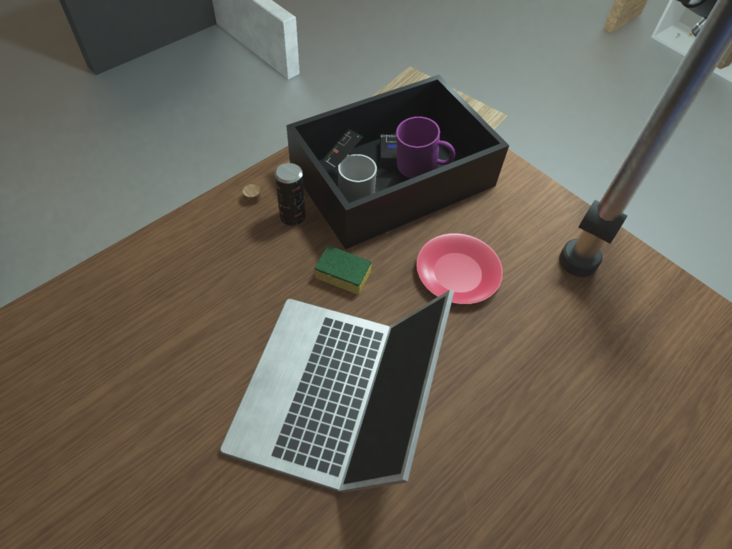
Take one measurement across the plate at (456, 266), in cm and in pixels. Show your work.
True size ≈ 16.6 cm
Edges: (420, 252), (499, 284)
Size in the image = √((499 - 420)² + (284 - 252)²) = 85 px
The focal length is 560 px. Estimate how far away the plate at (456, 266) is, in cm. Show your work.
Depth = focal length · true size / size in the image = 560 · 16.6 / 85 = 109.4 cm
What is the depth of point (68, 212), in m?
1.943
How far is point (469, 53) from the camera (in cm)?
257.0
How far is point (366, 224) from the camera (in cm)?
109.5
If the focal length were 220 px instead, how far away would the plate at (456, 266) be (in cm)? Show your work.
Depth = focal length · true size / size in the image = 220 · 16.6 / 85 = 43.0 cm
